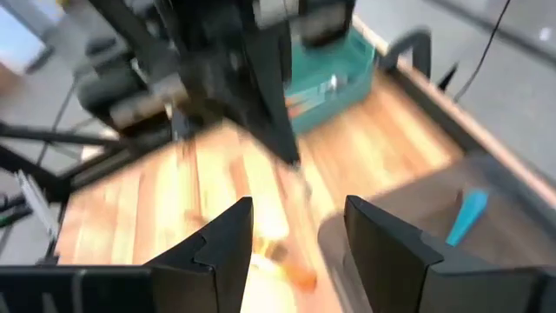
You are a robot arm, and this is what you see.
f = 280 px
Where along the depth axis is the surface at x=413, y=116, counting from the camera in centimetres? Leave out the unit.
Answer:
42.7
Is the surface at x=214, y=103 less than 9 centimetres away from where the picture was taken? Return a boolean.
Answer:
False
Is the surface at x=241, y=282 in front of the surface at x=275, y=34, as seen from the camera? Return a boolean.
Answer:
True
Quick check: how far is the surface at x=214, y=103 from the surface at x=241, y=282 in centimetres? Leave out the unit.
Answer:
12.3
Say the depth of the surface at x=221, y=168. (in centimetres) Leave out the unit.
Answer:
51.6
Work out whether the surface at x=380, y=202 or the surface at x=231, y=163 is the more distant one.
Answer:
surface at x=231, y=163
